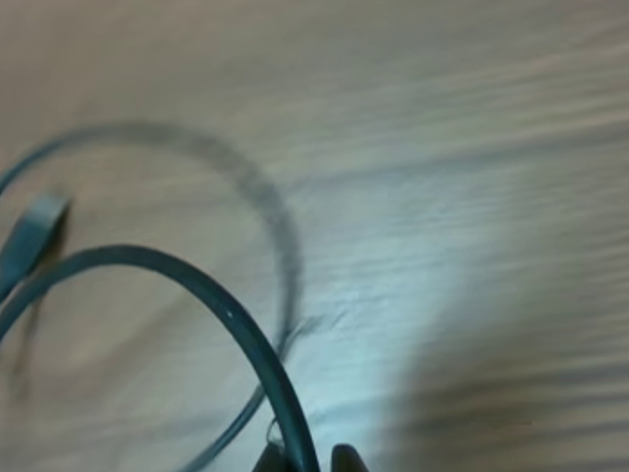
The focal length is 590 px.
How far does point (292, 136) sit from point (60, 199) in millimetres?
103

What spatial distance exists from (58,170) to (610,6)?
8.99 inches

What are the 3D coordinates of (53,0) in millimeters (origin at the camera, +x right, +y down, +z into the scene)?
(-116, -105, 266)

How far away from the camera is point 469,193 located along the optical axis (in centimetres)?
21.6

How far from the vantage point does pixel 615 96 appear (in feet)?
0.693

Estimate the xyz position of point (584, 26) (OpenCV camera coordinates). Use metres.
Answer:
(0.101, -0.078, 0.217)

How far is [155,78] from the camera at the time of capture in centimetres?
24.9

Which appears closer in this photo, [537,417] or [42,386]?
[537,417]

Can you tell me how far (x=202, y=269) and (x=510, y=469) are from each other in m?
0.135

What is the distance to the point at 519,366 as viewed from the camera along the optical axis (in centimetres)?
20.2

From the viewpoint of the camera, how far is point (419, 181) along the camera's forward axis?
0.220 m

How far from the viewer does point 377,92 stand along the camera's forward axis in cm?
22.9

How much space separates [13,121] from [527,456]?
249 millimetres

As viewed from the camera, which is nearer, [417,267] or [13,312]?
[417,267]

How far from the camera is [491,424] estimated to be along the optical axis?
20.1cm

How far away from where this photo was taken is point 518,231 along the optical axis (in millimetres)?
210

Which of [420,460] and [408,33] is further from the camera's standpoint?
[408,33]

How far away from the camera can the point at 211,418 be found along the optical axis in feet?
0.724

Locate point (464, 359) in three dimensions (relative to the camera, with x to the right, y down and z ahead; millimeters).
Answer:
(54, 44, 206)

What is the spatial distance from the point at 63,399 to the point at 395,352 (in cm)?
13.5
